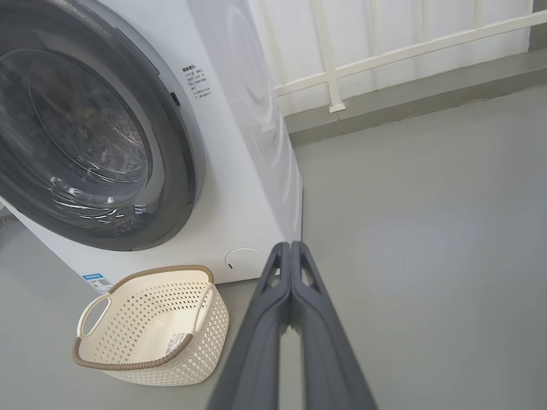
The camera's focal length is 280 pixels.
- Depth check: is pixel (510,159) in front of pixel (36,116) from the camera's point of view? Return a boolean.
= false
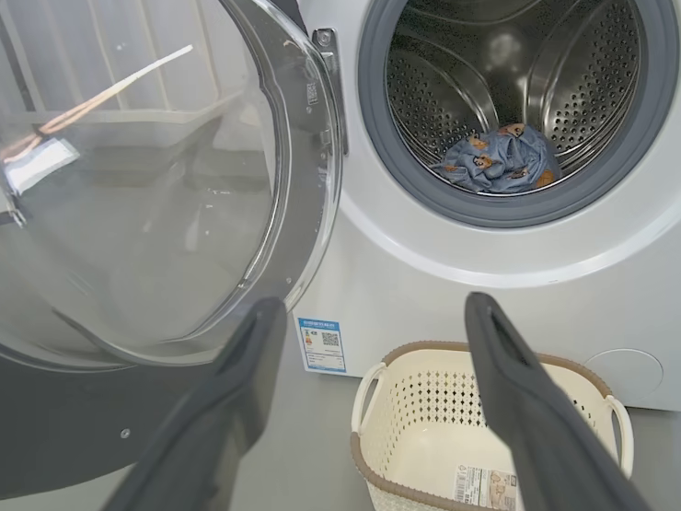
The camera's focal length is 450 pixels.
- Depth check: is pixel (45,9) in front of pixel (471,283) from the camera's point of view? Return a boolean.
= true
